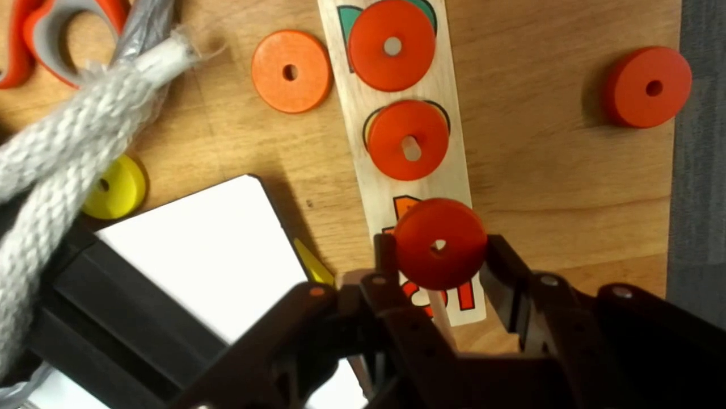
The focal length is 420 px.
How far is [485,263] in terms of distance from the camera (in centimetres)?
16.4

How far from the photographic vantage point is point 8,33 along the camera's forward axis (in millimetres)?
183

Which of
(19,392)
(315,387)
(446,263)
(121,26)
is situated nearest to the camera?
(315,387)

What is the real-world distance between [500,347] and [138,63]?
0.235 m

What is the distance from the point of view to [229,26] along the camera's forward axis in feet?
0.629

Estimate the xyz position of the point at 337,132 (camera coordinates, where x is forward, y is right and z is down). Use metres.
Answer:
(0.207, -0.014, -0.037)

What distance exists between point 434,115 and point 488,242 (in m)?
0.068

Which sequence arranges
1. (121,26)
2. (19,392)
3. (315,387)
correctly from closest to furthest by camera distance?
(315,387)
(121,26)
(19,392)

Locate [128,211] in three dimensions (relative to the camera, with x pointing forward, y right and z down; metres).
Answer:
(0.209, -0.119, 0.002)

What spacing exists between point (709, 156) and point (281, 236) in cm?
132.4

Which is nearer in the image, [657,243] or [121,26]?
[121,26]

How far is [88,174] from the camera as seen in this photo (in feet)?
0.580

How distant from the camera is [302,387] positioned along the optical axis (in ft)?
0.362

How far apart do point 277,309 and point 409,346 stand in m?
0.039

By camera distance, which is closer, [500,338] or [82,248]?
[82,248]

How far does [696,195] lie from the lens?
44.87 inches

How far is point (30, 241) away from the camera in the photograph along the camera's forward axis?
172mm

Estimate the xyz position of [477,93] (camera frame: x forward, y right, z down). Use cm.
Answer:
(20.1, 5.5, -5.5)

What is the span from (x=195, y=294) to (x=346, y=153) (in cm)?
10.5

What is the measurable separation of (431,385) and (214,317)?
0.548 feet

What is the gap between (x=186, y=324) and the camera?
20.8cm

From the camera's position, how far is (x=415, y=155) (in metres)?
0.199

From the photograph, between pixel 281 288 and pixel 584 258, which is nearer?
pixel 281 288
